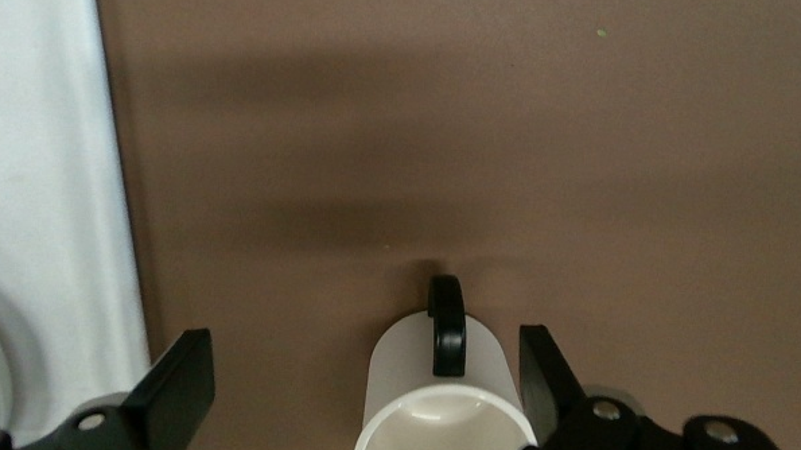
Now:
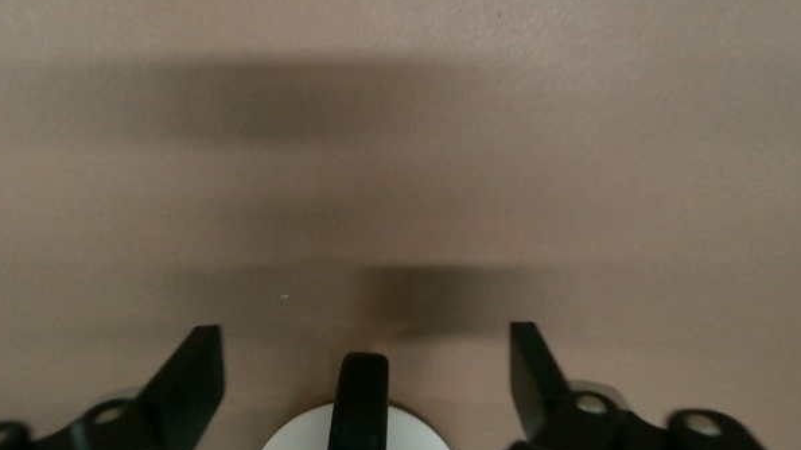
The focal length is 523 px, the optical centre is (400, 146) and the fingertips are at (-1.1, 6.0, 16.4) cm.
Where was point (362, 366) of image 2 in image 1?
[445, 279]
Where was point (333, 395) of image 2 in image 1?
[423, 305]
